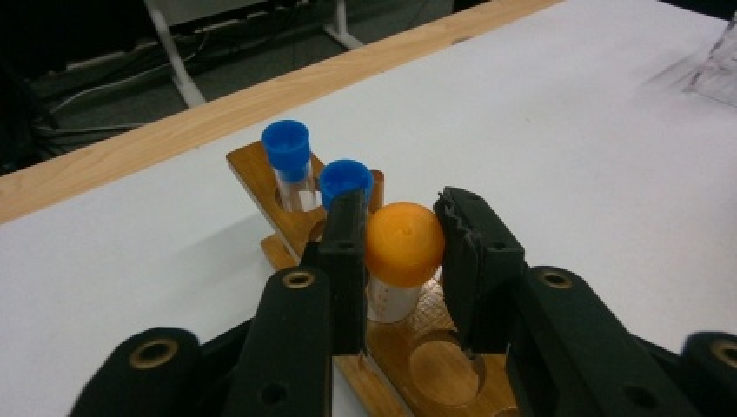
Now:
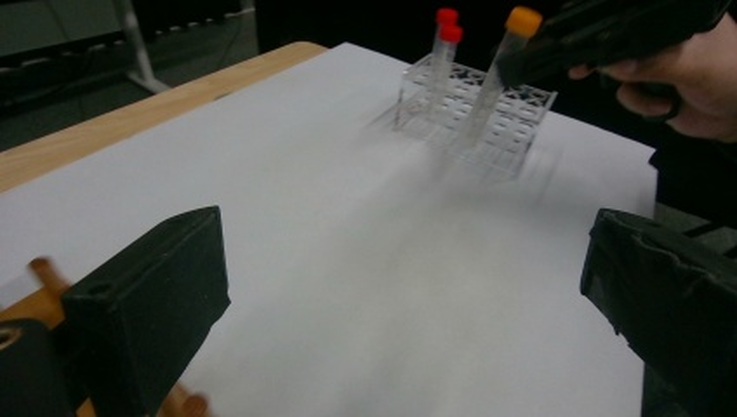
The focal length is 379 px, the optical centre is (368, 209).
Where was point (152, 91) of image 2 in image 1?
[344, 44]
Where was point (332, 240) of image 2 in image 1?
[621, 212]
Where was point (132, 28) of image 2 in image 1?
out of view
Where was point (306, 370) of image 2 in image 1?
hidden
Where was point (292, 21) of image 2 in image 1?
out of view
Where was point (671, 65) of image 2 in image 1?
out of view
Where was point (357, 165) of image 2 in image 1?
[639, 129]
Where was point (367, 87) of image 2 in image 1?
[638, 38]
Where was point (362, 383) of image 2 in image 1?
hidden
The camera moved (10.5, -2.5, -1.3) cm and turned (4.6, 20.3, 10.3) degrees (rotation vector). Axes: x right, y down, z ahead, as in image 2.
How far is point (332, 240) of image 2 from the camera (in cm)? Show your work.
Match in image 1: (621, 212)
Lens distortion: small
Without the rotation = (621, 212) rotated by (-4.6, -20.3, -10.3) degrees = (459, 212)
Parallax in x = 459 - 332 = 127 px
Pixels from centre = 459 - 368 = 91 px
Depth = (focal length * move right - pixels from centre * move ahead) / parallax = (379 * 10.5 - 91 * (-1.3)) / 127 = (3979.5 - (-118.3)) / 127 = 4097.8 / 127 = 32.3 cm
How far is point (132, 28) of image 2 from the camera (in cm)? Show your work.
Match in image 1: out of view, so can't triangulate
Depth ≈ 150.9 cm
